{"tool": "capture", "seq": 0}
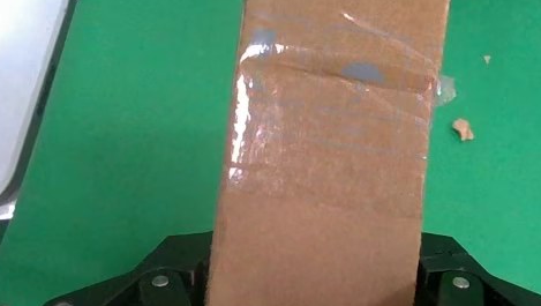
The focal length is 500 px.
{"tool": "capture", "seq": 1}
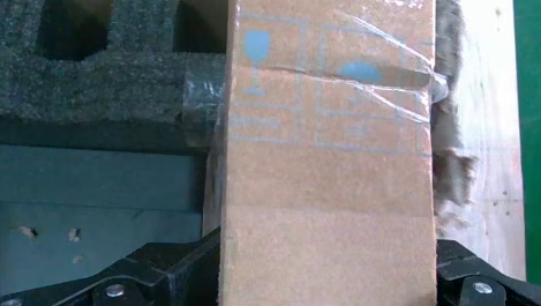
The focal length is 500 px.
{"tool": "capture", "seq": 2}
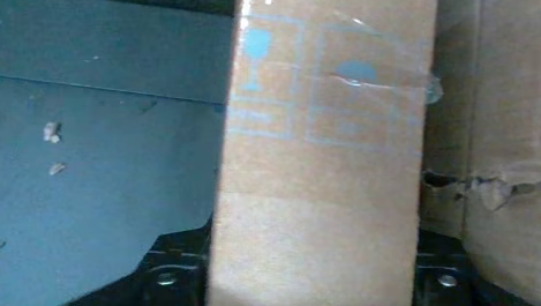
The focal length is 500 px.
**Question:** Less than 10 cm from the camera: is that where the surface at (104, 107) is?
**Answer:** No

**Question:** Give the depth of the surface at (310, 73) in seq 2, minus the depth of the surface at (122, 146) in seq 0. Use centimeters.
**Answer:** -25.9

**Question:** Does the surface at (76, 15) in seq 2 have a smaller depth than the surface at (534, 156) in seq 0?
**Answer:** Yes

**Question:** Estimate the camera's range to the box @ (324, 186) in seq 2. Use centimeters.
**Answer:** 11.6

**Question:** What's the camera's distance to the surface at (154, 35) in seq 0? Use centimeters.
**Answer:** 39.8

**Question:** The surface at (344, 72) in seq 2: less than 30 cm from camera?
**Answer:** Yes

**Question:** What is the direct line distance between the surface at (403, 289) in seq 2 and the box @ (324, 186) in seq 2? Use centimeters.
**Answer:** 3.0

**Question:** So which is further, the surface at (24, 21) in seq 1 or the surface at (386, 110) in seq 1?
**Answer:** surface at (24, 21) in seq 1

